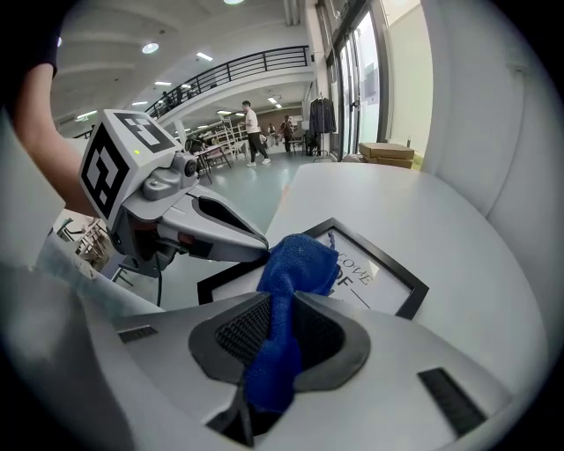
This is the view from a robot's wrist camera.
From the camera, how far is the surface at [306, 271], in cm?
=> About 11.5 centimeters
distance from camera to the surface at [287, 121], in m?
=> About 3.610 meters
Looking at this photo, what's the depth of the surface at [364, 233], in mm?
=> About 180 millimeters
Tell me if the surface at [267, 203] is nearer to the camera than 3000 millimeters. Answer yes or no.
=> Yes
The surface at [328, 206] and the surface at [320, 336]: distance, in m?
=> About 0.220 meters
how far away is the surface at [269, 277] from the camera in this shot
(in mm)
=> About 114 millimeters
